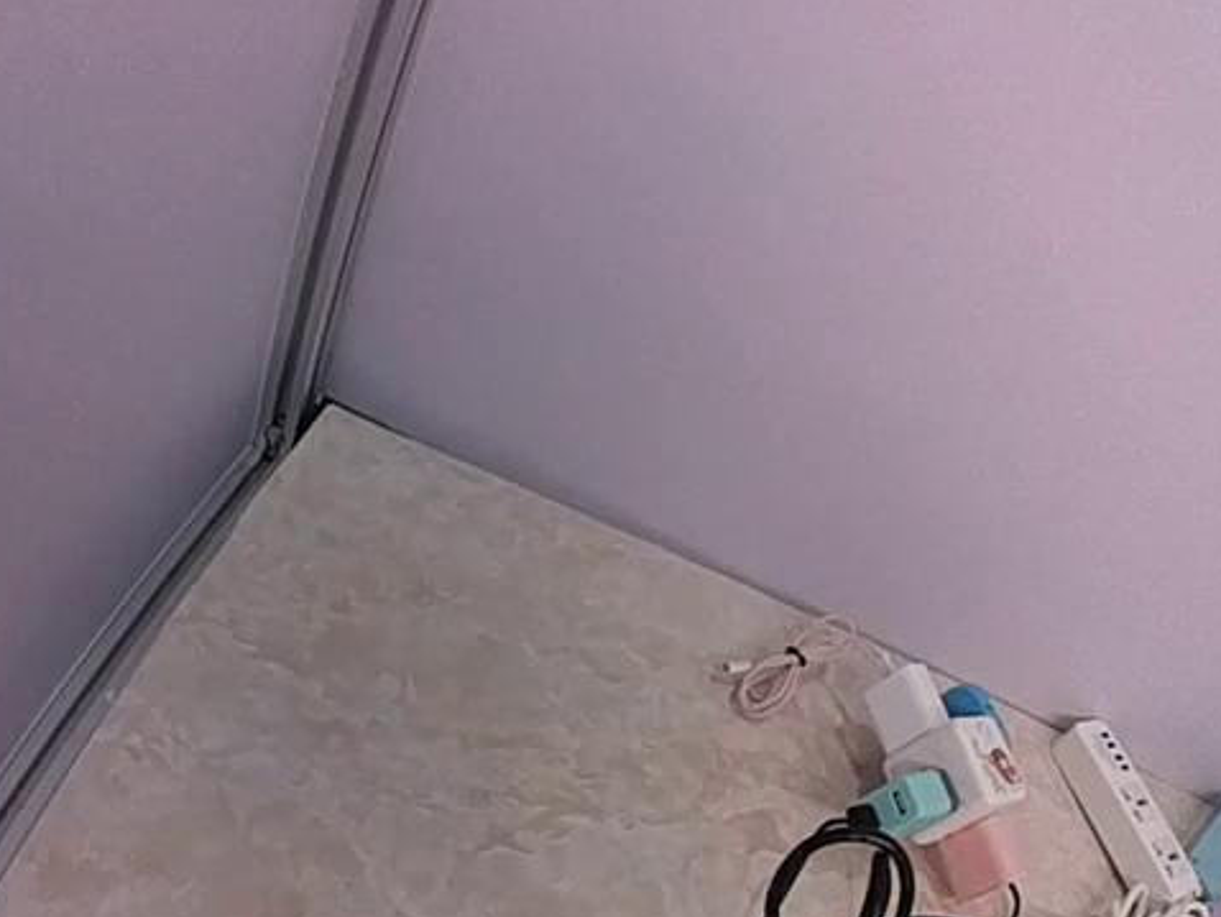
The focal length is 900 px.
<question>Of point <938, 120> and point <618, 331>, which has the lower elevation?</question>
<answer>It's point <618, 331>.</answer>
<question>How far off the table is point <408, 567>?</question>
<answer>It's 0.0 cm up.</answer>
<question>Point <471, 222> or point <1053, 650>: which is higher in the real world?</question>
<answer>It's point <471, 222>.</answer>
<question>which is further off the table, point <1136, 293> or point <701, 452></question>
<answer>It's point <1136, 293>.</answer>
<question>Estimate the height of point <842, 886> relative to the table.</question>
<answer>Its height is 0.0 cm.</answer>
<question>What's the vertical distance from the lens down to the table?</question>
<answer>It's 37.2 cm up.</answer>
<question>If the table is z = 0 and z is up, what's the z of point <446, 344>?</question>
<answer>It's 7.3 cm up.</answer>
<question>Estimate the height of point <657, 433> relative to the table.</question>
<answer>Its height is 7.6 cm.</answer>
